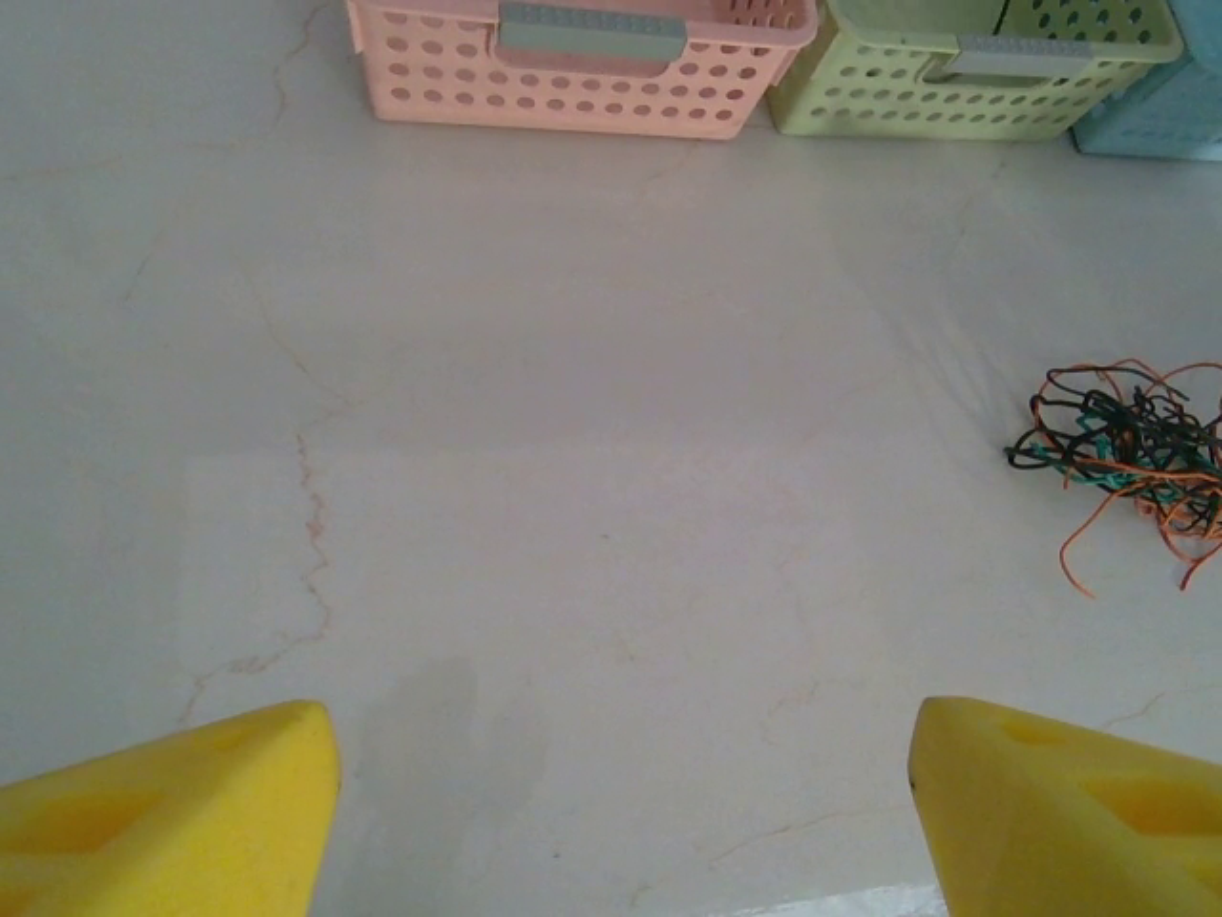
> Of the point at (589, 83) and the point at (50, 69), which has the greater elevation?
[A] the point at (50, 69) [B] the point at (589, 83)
[B]
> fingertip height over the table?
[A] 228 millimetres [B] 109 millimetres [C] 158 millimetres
[A]
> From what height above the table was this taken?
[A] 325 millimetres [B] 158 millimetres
[A]
